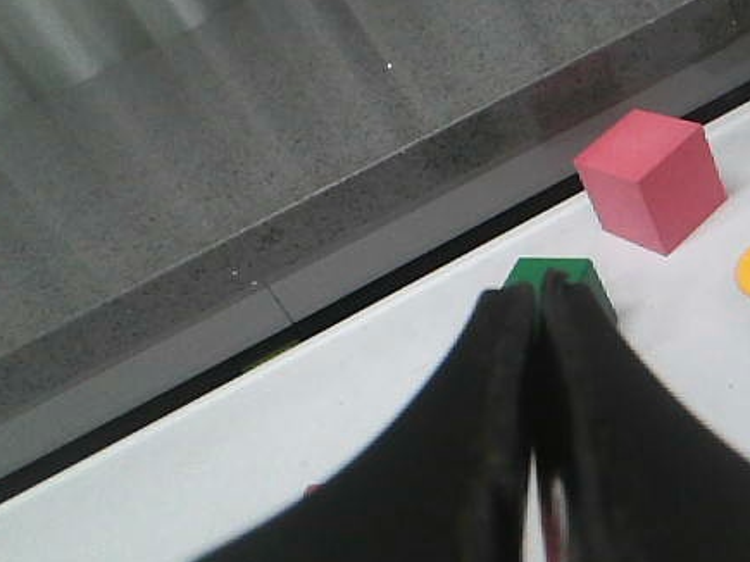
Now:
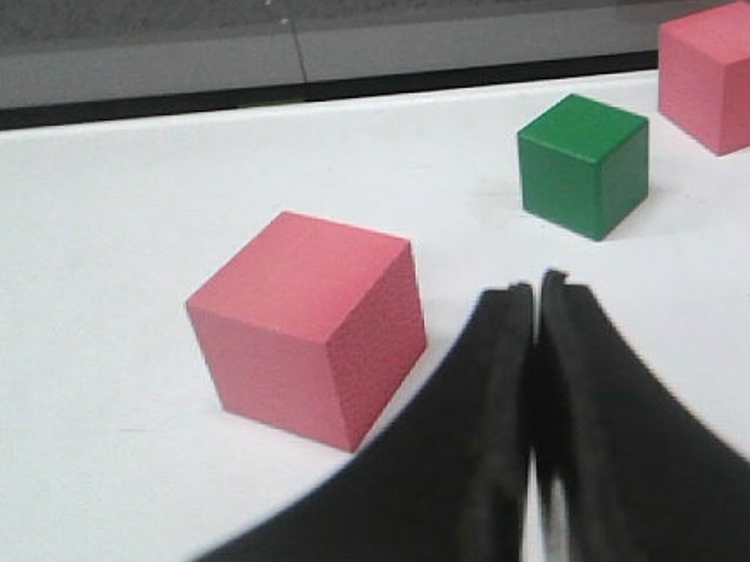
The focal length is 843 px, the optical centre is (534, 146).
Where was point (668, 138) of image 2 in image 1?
[620, 254]
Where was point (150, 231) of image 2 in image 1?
[205, 527]
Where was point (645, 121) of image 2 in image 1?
[588, 261]
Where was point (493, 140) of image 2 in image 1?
hidden
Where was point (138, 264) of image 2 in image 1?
out of view
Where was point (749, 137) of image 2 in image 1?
[685, 227]
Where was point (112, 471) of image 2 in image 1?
out of view
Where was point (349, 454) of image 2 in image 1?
out of view
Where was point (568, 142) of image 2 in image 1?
hidden
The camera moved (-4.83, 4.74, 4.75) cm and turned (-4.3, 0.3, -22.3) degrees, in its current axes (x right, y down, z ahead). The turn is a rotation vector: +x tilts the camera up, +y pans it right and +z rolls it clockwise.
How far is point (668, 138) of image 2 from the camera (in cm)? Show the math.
In image 1: (620, 254)
Lens distortion: small
Corrected for the turn = (620, 254) rotated by (4.3, -0.3, 22.3) degrees = (580, 215)
Parallax in x = 580 - 668 = -88 px
Pixels from centre = 580 - 534 = 46 px
Depth = (focal length * move right - pixels from centre * move ahead) / parallax = (843 * (-4.83) - 46 * 4.75) / (-88) = (-4071.69 - 218.5) / (-88) = -4290.19 / (-88) = 48.8 cm
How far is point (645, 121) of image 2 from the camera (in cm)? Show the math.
In image 1: (588, 261)
Lens distortion: small
Corrected for the turn = (588, 261) rotated by (4.3, -0.3, 22.3) degrees = (548, 210)
Parallax in x = 548 - 645 = -97 px
Pixels from centre = 548 - 534 = 14 px
Depth = (focal length * move right - pixels from centre * move ahead) / parallax = (843 * (-4.83) - 14 * 4.75) / (-97) = (-4071.69 - 66.5) / (-97) = -4138.19 / (-97) = 42.7 cm
